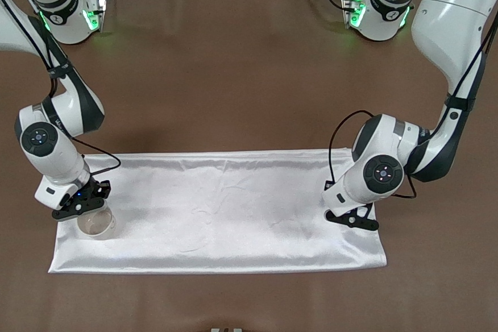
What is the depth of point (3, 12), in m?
0.656
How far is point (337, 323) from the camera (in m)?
0.961
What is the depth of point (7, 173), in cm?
112.3
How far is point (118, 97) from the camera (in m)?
1.203
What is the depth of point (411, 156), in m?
0.700
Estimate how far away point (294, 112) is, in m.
1.170
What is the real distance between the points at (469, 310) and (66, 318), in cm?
104.5
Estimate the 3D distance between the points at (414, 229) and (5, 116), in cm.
126.8
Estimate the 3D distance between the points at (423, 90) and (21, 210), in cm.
127.9
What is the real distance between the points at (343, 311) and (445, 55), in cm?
66.3
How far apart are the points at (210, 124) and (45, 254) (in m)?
0.598
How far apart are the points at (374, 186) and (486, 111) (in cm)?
76.2
